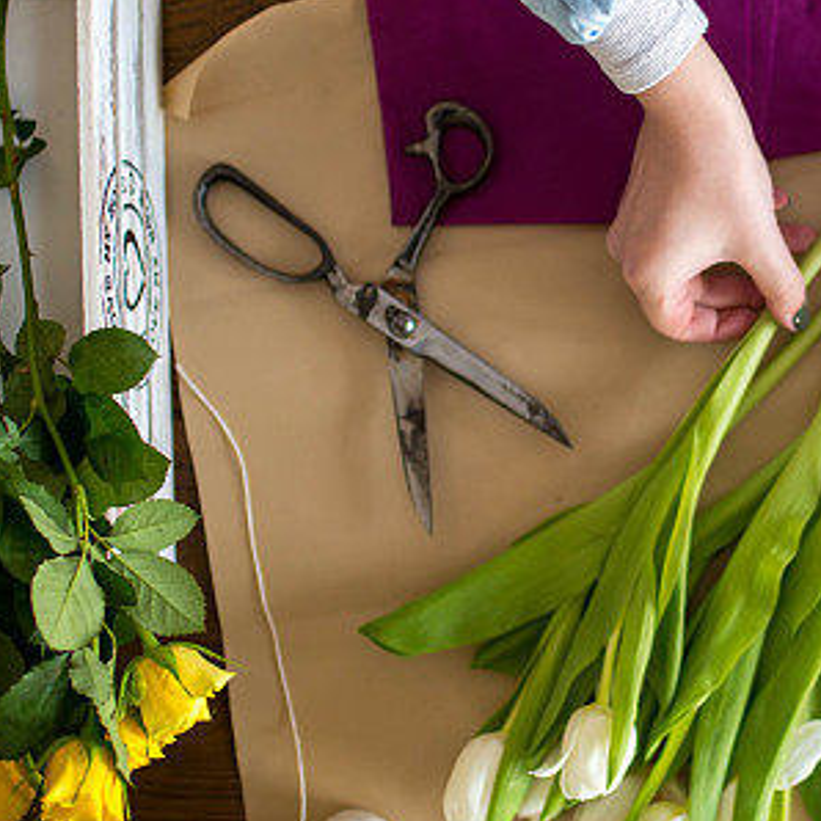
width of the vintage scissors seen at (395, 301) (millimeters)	105
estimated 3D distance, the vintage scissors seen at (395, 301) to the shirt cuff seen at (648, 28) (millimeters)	217
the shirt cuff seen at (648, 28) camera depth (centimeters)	87
